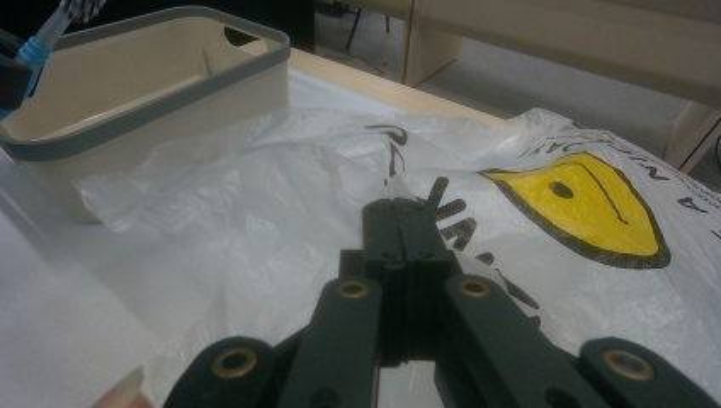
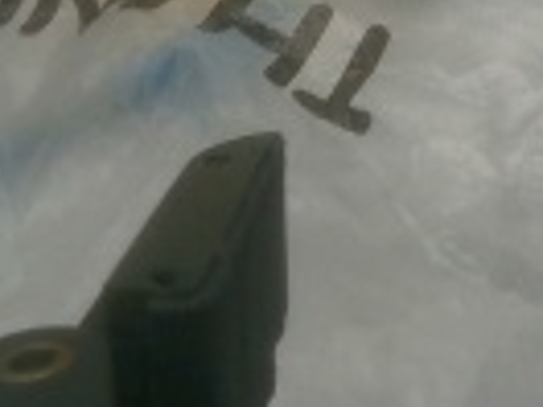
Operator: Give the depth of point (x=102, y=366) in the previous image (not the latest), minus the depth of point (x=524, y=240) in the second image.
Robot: 3 cm
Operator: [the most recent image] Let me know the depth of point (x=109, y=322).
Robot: about 7 cm
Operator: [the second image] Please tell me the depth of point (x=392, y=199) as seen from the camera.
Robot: about 21 cm
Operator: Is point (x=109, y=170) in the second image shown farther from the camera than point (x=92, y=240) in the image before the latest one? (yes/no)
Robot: no
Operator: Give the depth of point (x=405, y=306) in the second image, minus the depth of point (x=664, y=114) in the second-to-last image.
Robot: -170 cm
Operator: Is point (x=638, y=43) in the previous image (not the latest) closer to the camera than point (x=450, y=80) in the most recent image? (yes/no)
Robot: no
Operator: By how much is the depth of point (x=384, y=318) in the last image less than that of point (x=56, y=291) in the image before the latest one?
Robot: 7 cm
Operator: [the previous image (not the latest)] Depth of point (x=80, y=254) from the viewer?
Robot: about 29 cm
